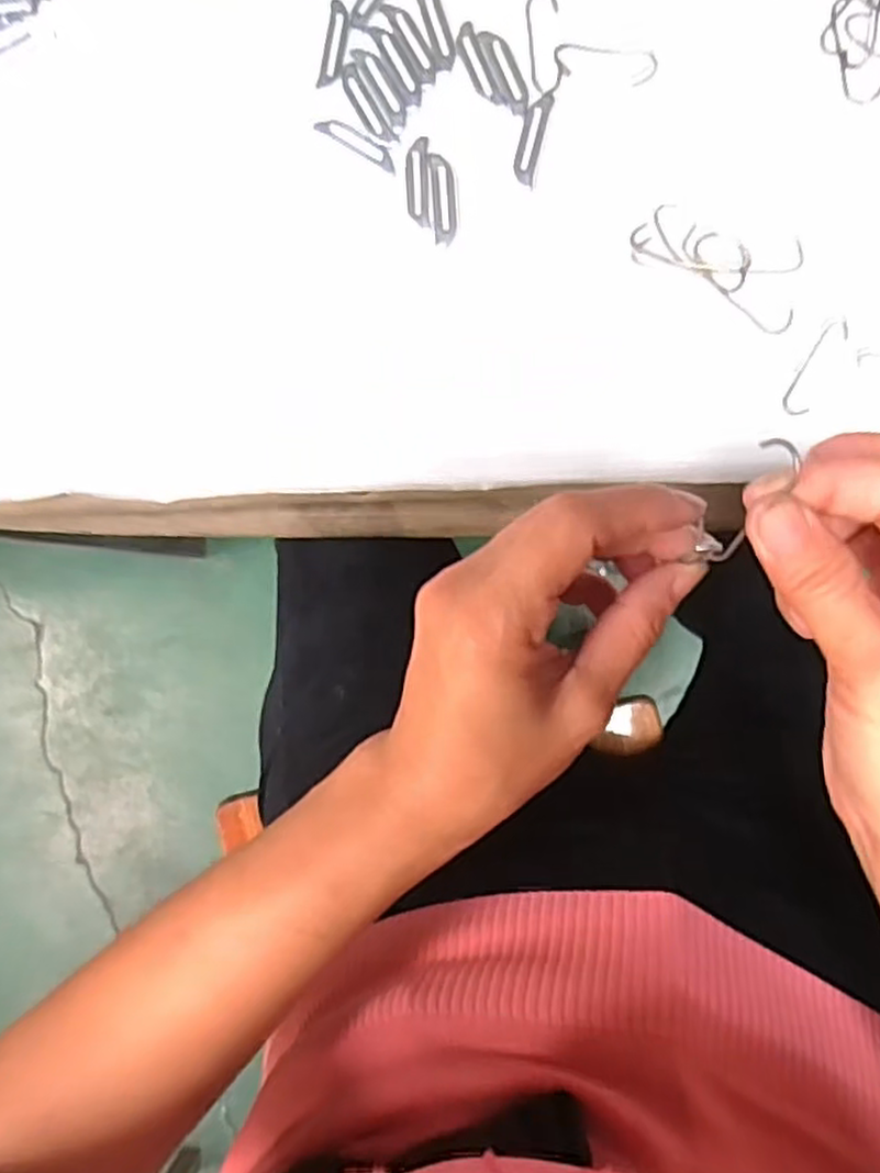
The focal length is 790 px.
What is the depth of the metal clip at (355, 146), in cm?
33.7
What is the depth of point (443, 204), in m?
0.333
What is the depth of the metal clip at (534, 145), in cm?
33.2
